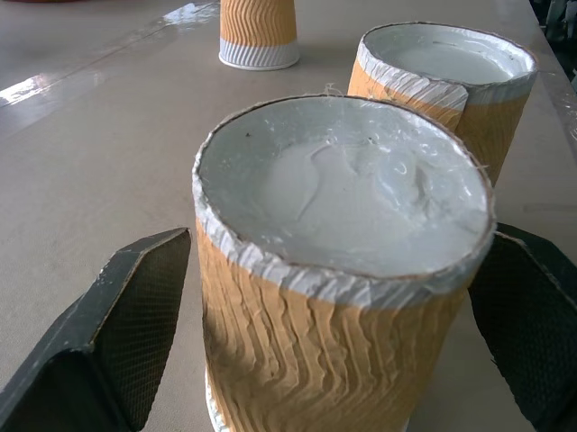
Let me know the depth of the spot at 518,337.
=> 6.9 centimetres
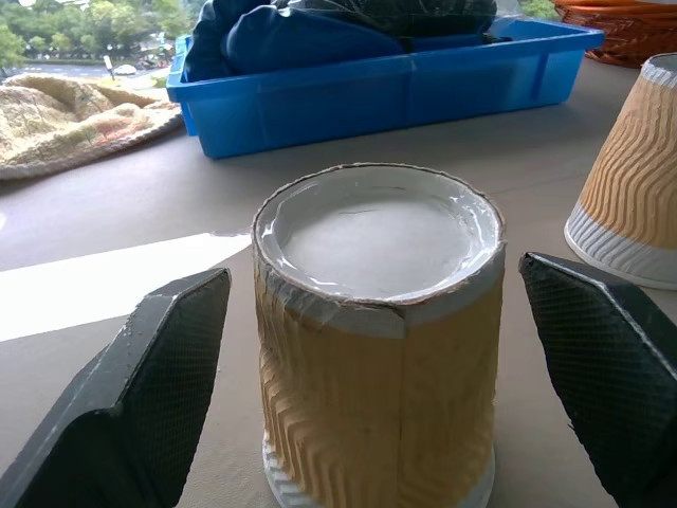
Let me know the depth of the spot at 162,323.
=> 6.8 centimetres
